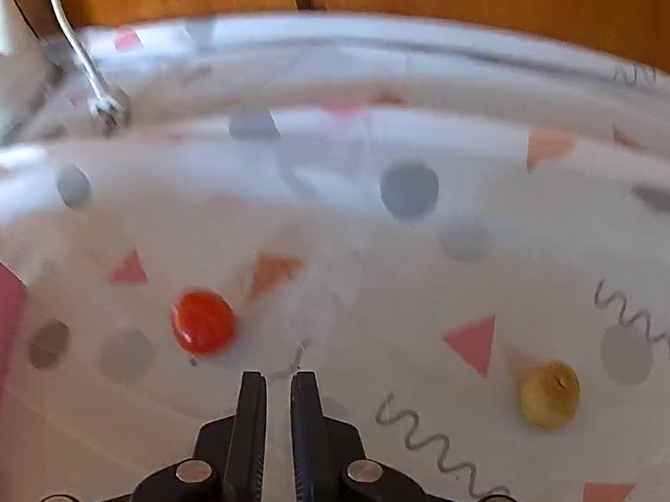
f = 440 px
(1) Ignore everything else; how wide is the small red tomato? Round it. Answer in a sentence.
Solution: I'd estimate 3 cm.
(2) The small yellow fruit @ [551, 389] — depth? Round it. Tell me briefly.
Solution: 14 cm or so.
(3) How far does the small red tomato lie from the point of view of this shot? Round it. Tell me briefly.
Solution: Close to 19 cm.
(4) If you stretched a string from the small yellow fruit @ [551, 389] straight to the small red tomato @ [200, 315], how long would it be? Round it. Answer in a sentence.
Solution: That's roughly 15 cm.
